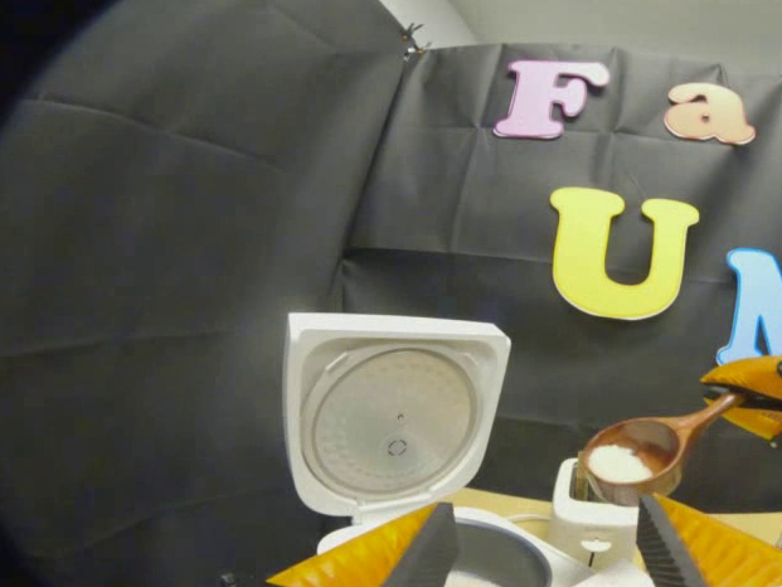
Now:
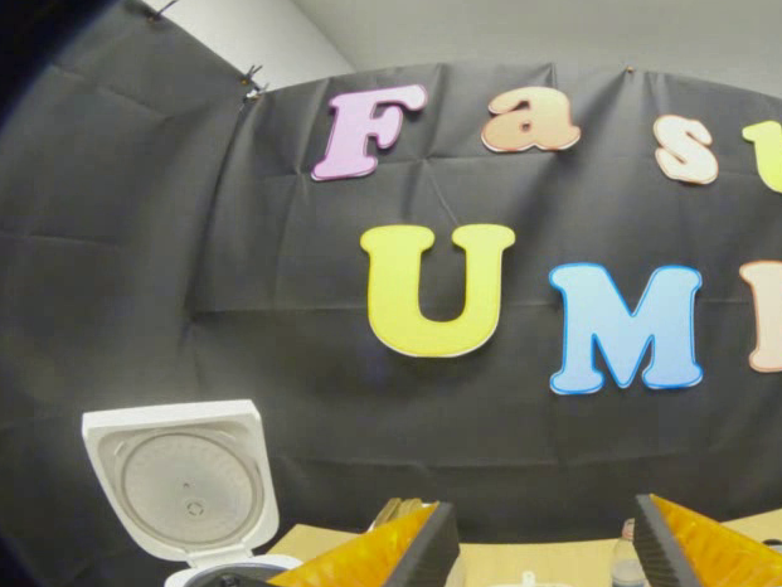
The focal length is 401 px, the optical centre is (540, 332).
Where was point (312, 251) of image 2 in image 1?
[493, 202]
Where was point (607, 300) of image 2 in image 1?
[774, 286]
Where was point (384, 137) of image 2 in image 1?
[570, 106]
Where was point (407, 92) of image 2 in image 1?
[589, 68]
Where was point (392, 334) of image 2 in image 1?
[575, 291]
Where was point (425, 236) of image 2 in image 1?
[616, 202]
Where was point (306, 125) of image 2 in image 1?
[483, 84]
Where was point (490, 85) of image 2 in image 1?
[665, 75]
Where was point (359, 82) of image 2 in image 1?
[536, 52]
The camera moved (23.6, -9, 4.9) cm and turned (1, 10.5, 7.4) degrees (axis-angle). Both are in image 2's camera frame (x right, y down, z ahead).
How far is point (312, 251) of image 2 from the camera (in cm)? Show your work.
In image 1: (493, 202)
Lens distortion: too large to triangulate
Depth ≈ 85.8 cm
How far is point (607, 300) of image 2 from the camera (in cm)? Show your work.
In image 1: (774, 286)
Lens distortion: too large to triangulate
Depth ≈ 90.6 cm
